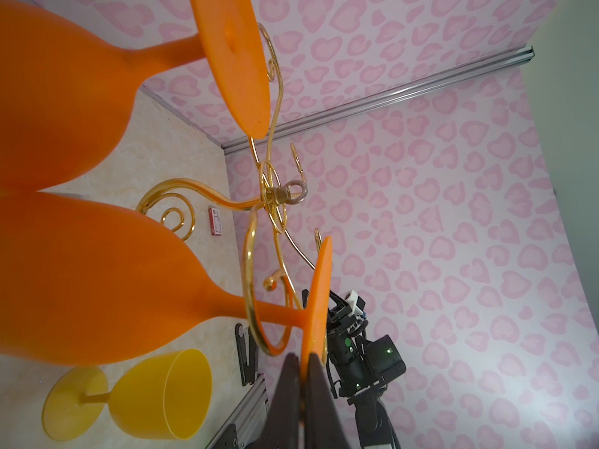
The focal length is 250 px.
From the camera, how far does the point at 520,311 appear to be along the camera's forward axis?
68.3 centimetres

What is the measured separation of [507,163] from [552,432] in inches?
26.32

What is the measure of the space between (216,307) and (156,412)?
0.220 m

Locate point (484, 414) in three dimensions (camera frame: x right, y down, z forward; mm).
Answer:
(502, 483, 677)

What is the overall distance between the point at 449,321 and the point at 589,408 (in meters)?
0.355

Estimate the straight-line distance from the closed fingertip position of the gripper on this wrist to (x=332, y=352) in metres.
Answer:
0.455

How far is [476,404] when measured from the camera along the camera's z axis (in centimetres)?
68.4

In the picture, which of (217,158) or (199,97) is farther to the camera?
(217,158)

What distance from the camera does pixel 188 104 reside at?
66.0cm

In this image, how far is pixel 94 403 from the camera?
1.090 ft

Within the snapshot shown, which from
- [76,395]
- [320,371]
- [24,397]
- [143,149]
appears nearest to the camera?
[320,371]

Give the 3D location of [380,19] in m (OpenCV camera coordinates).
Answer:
(0.175, -0.411, 0.535)

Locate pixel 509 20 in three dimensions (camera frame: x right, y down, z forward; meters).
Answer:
(0.514, -0.467, 0.607)

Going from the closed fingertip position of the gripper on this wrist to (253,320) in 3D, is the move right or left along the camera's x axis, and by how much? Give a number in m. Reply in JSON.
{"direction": "left", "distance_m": 0.018}

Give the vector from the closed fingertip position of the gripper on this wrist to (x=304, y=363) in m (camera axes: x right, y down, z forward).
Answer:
(0.001, -0.006, -0.009)

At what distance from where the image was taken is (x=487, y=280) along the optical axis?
0.706 m

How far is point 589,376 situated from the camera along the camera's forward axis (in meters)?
0.633

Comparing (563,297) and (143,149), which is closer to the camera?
(143,149)

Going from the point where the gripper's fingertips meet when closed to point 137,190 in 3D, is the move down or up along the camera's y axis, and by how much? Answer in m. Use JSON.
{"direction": "up", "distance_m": 0.110}

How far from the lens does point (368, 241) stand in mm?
786

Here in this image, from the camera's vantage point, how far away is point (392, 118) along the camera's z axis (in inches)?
31.16

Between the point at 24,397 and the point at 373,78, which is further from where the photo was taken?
the point at 373,78

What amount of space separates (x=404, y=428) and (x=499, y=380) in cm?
28.8

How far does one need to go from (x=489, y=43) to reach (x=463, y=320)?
0.713 m

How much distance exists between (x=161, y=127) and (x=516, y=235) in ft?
3.144

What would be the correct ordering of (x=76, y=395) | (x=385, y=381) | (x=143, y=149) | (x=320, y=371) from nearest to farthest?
(x=320, y=371), (x=76, y=395), (x=385, y=381), (x=143, y=149)

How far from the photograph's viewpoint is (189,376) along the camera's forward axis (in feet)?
1.036
